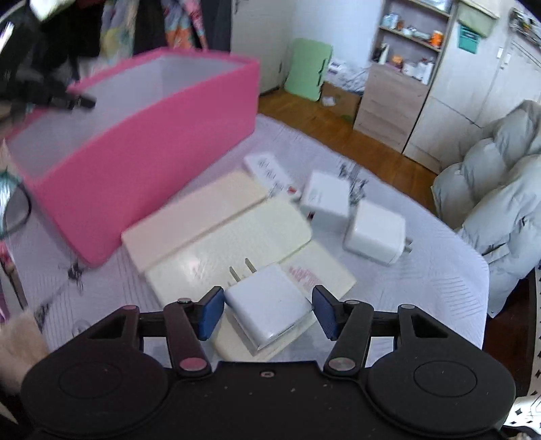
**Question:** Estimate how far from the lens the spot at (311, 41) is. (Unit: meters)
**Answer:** 1.738 meters

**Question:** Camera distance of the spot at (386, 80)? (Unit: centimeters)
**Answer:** 140.5 centimeters

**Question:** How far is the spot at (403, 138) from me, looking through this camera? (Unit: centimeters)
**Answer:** 161.8 centimeters

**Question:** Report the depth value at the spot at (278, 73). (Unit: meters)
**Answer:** 2.063 meters

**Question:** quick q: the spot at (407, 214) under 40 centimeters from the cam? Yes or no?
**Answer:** Yes

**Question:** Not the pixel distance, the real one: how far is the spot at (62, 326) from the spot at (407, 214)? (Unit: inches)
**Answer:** 15.8 inches

